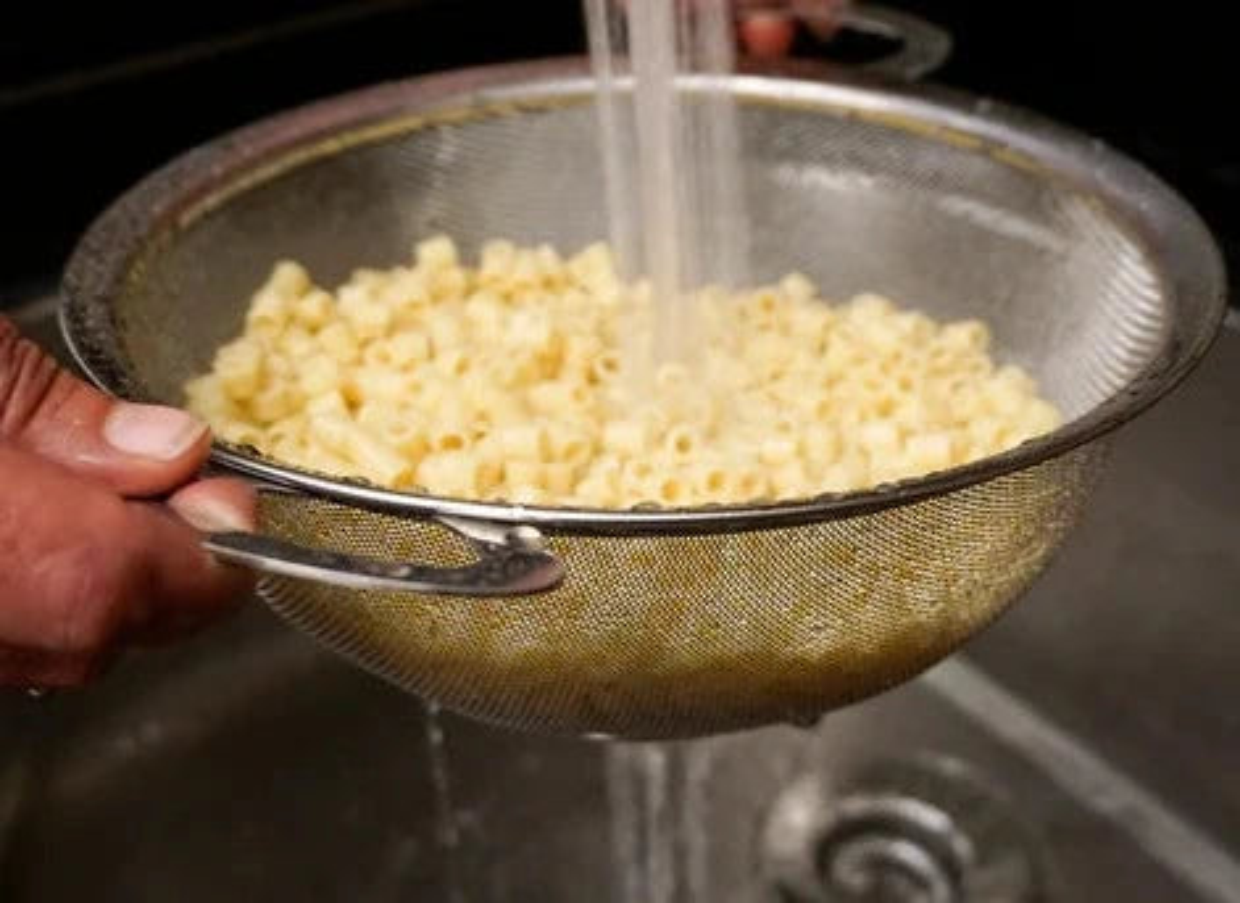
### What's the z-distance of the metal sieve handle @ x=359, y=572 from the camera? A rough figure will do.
Looks like 36 cm.

